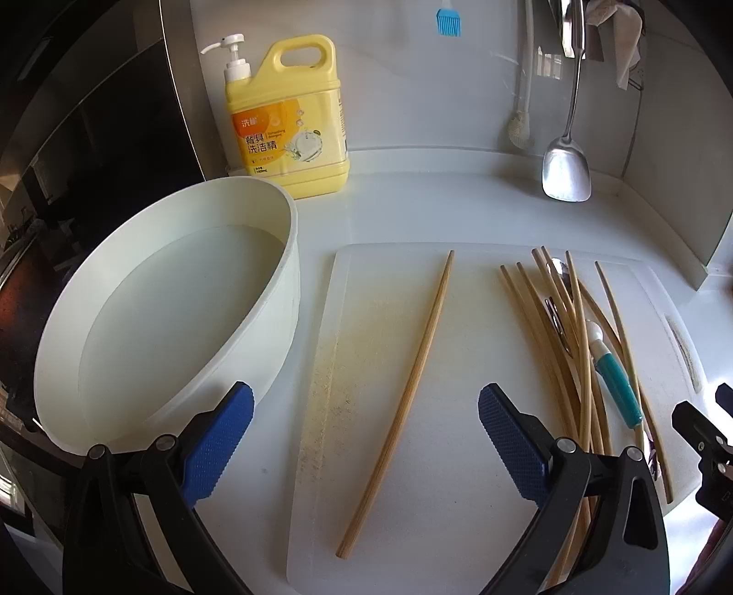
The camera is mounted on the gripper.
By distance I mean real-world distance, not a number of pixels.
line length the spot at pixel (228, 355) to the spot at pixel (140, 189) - 16.4 inches
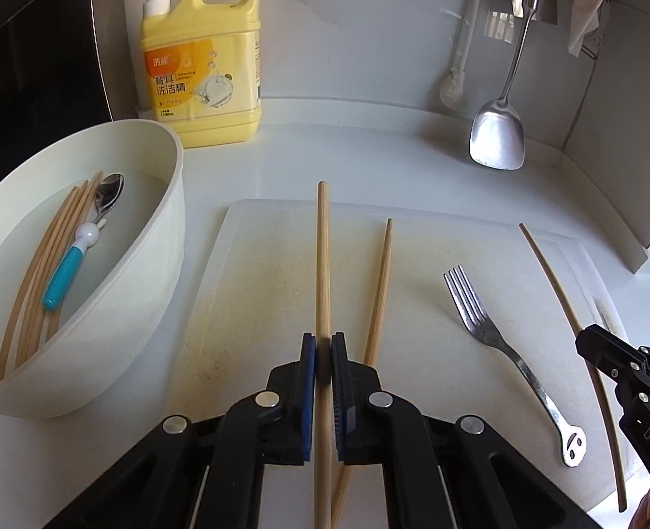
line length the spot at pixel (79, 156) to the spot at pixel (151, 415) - 11.2 inches
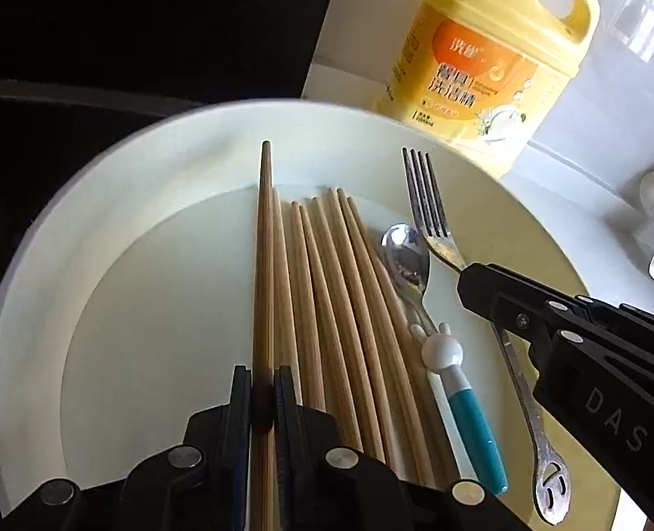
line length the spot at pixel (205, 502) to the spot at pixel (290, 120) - 7.7 inches
